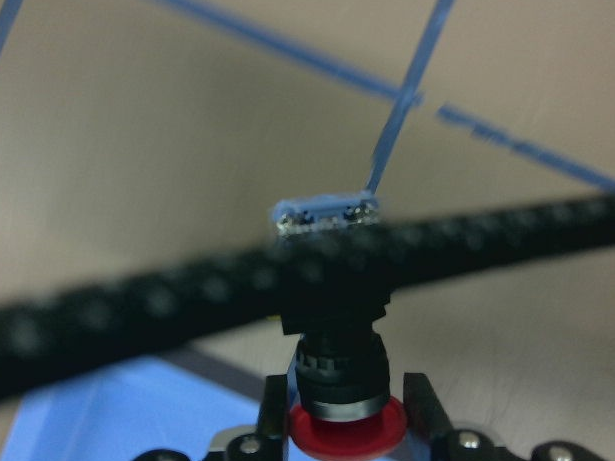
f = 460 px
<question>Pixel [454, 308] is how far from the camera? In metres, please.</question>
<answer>Looks like 0.285m.</answer>
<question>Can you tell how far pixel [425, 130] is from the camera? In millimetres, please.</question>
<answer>286mm or so.</answer>
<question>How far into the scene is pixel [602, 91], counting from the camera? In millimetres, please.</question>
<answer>It's about 290mm away.</answer>
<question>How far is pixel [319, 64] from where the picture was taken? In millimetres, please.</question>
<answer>Roughly 285mm.</answer>
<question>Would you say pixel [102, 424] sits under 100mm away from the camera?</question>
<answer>No.</answer>
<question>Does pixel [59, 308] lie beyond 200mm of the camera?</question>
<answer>No.</answer>
